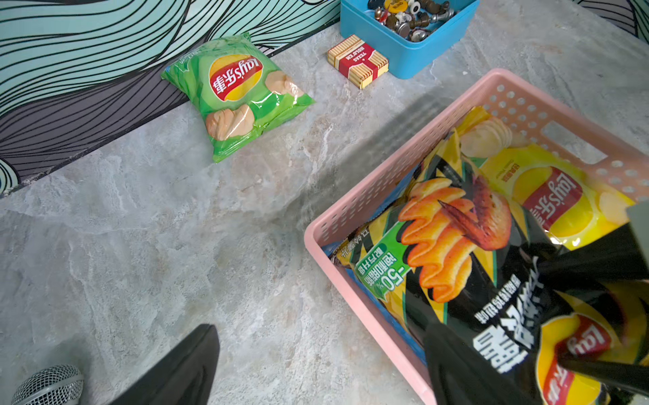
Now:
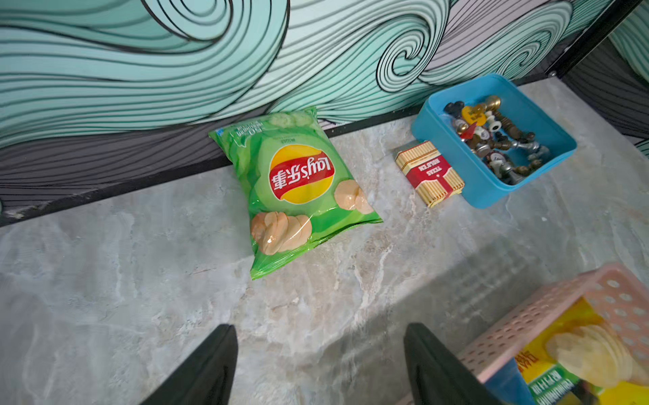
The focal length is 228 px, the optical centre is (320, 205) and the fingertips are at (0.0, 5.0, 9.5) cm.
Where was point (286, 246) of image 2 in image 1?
[236, 132]
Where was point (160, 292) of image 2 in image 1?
[153, 200]
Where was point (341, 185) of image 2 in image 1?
[270, 75]
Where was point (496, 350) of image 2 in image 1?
[405, 168]
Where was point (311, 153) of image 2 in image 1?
[241, 57]
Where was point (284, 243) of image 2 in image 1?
[233, 129]
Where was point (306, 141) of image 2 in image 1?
[236, 51]
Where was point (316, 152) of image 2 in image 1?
[245, 56]
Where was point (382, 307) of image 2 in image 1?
[329, 169]
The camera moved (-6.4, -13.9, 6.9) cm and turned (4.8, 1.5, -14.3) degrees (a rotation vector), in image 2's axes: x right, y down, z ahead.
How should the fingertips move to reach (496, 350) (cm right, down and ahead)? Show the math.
Same point in image 1: (405, 168)
Lens distortion: small, but non-square pixels can throw off triangulation
Estimated depth ≈ 21.6 cm
Right of the camera ≈ 16.8 cm
Down from the camera ≈ 12.9 cm
Offset = (right, down, depth) - fingertips = (16.8, 12.9, 21.6) - (0.0, 5.0, 9.5) = (16.8, 7.9, 12.1) cm
If I closed now, would that point be between the fingertips? no
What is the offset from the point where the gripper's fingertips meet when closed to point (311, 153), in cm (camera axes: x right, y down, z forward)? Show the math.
Same point in image 1: (241, 57)
Lens distortion: small, but non-square pixels can throw off triangulation
Estimated depth ≈ 28.5 cm
Right of the camera ≈ -1.1 cm
Down from the camera ≈ -6.2 cm
Offset = (right, down, depth) - fingertips = (-1.1, -6.2, 28.5) - (0.0, 5.0, 9.5) = (-1.1, -11.2, 19.0) cm
If I closed now, would that point be between the fingertips? no
